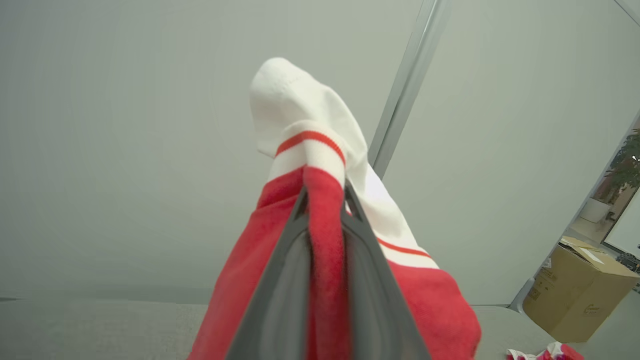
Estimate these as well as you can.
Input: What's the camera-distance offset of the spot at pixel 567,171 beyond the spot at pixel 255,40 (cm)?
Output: The spot at pixel 567,171 sits 38.2 cm further back.
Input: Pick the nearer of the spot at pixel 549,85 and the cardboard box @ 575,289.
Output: Closer: the spot at pixel 549,85
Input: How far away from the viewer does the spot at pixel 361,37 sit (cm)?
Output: Looks like 49.6 cm.
